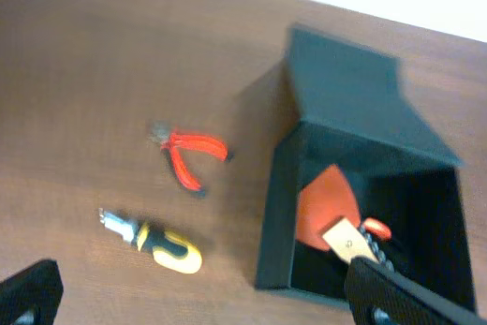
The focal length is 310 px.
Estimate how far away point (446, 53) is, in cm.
55.1
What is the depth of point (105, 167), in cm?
35.6
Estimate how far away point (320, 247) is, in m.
0.348
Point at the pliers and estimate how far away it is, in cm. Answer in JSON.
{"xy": [199, 142], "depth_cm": 38.0}
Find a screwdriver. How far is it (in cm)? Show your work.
Position in the image: (177, 255)
Edge pixels: (100, 215), (200, 265)
Size in the image = sqrt((200 - 100)^2 + (265 - 215)^2) = 112 px
Physical size ≈ 12.0 cm
Depth = focal length * physical size / size in the image = 310 * 12.0 / 112 = 33.2 cm
